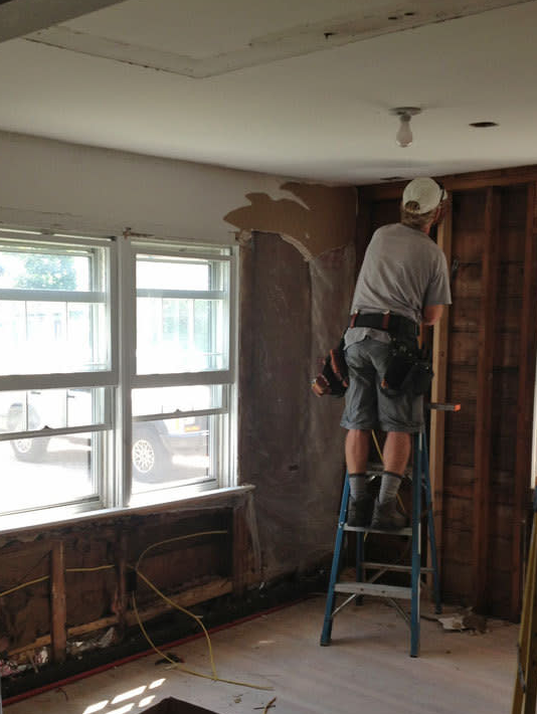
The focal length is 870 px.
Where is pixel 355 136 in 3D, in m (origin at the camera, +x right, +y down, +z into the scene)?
(0.38, -0.96, 3.83)

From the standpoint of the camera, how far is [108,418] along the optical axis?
172 inches

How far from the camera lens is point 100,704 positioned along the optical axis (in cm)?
382

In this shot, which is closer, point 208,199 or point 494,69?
point 494,69

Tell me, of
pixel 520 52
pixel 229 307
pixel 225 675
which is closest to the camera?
pixel 520 52

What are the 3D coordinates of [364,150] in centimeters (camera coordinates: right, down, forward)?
(46, -99, 421)

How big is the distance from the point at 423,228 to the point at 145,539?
84.9 inches

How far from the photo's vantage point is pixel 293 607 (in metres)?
5.17

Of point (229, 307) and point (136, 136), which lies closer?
point (136, 136)

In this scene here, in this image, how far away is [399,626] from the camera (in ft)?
15.8

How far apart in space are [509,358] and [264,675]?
221 cm

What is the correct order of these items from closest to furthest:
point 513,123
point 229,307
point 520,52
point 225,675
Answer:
point 520,52 → point 513,123 → point 225,675 → point 229,307

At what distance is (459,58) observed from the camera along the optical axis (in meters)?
2.59

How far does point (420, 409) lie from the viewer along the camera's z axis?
4.33 m

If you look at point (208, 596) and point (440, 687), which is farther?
point (208, 596)

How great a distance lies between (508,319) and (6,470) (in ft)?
9.27

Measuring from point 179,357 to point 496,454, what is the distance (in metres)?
1.90

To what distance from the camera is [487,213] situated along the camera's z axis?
193 inches

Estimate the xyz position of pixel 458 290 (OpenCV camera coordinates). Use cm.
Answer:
(112, -39, 511)

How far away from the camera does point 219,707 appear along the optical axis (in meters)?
3.79

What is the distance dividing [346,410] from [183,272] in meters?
1.17

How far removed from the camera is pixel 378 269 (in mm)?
4264

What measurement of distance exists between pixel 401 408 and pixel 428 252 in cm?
77
